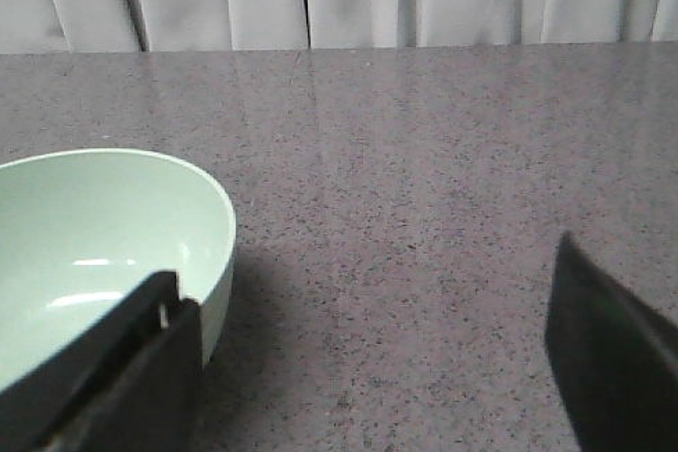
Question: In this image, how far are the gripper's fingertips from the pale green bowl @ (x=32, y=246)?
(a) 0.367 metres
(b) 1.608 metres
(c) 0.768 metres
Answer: a

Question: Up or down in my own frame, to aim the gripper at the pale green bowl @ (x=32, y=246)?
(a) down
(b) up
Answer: a

